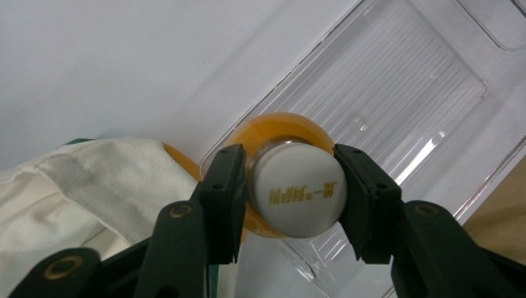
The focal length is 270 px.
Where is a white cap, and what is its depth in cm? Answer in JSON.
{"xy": [298, 176], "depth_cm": 8.8}
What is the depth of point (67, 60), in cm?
23.3
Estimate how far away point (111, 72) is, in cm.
23.7
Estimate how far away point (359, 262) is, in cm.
26.3
